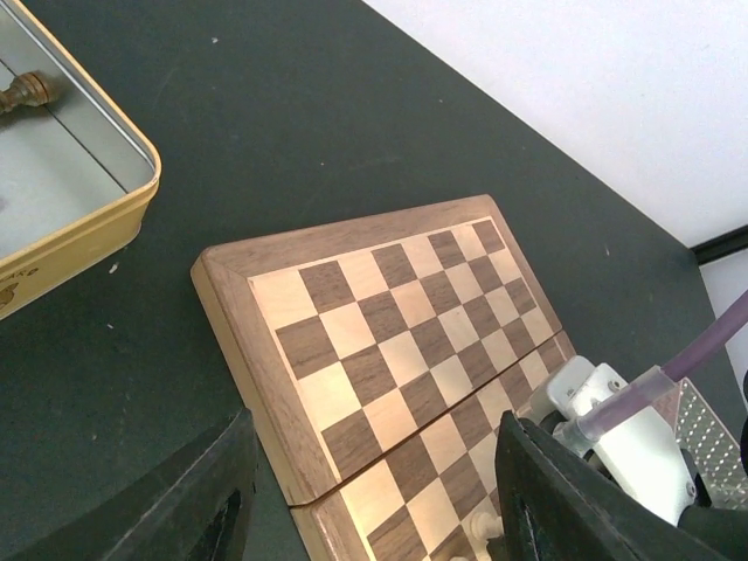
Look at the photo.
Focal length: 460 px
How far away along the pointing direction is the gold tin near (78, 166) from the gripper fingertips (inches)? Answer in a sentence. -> The fingertips would draw level with the gold tin near (78, 166) after a forward move of 6.9 inches.
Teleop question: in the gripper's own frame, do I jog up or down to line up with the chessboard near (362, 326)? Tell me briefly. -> Move down.
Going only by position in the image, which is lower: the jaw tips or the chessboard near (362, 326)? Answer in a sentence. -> In the image, the jaw tips appear lower than the chessboard near (362, 326).
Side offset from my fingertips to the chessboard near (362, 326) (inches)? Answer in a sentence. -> To be in line with the chessboard near (362, 326), the fingertips should slide 0.5 inches left.
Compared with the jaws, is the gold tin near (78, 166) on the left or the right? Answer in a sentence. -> The side of the gripper that the gold tin near (78, 166) is on is the left.
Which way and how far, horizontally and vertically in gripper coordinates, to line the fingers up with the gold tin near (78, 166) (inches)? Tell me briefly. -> You'd move 6.5 inches left and 0.8 inches up.
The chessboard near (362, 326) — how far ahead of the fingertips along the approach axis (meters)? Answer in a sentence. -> The remaining forward travel before the fingers are even with the chessboard near (362, 326) is 0.176 meters.
